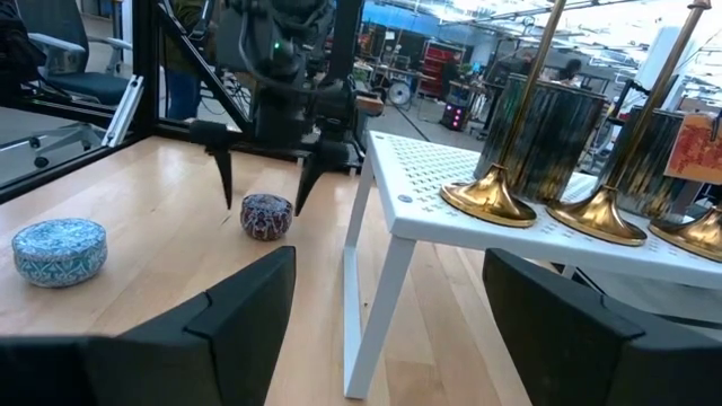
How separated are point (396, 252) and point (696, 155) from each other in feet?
0.791

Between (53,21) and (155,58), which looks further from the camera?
(53,21)

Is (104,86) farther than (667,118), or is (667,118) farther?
(104,86)

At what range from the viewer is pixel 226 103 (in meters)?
0.691

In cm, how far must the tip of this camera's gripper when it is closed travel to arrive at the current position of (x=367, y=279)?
31.3

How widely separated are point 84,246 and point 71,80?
8.396 ft

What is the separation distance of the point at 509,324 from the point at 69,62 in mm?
3049

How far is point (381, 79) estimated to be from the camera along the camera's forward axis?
373.5cm

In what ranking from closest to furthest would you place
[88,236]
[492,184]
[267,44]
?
[492,184]
[88,236]
[267,44]

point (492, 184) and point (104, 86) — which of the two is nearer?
point (492, 184)

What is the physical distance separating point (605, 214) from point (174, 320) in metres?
0.276

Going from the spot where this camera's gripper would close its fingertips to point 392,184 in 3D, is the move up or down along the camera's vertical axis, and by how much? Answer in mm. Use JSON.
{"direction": "up", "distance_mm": 31}

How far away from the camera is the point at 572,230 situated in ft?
0.802

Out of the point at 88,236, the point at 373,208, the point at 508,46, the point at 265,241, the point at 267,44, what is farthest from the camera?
the point at 508,46

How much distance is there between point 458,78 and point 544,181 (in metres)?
3.791

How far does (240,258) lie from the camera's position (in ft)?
1.308

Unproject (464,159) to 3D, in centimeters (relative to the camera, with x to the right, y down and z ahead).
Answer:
(10.7, -4.4, 38.0)

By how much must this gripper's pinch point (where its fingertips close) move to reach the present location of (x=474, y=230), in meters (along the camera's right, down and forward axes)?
(0.055, -0.002, 0.103)

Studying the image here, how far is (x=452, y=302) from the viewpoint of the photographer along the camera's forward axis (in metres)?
0.406

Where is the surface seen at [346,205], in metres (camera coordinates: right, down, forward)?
(-0.022, 0.006, 0.595)

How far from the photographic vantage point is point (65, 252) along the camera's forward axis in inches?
11.45

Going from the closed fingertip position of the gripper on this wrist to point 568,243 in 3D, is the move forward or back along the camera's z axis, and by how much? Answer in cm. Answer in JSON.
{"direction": "forward", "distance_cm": 11.5}

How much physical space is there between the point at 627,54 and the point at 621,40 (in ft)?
0.474

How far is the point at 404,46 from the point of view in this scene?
3.656 m

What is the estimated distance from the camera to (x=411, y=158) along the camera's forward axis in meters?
0.337

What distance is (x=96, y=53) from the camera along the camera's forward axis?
3.332 m

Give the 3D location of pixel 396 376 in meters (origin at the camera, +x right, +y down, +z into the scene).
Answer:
(0.029, 0.141, 0.296)
